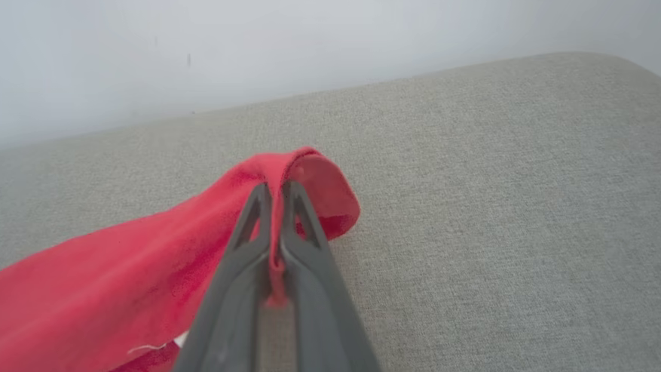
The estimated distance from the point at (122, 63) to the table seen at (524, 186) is 20 inches.
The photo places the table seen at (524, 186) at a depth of 11 inches.
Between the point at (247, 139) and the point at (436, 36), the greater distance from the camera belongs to the point at (436, 36).
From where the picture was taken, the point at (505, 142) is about 12 inches away.
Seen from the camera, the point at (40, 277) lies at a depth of 10 inches.
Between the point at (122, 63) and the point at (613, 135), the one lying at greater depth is the point at (122, 63).
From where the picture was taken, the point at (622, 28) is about 20 inches away.
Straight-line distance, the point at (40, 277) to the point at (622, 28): 28 inches.
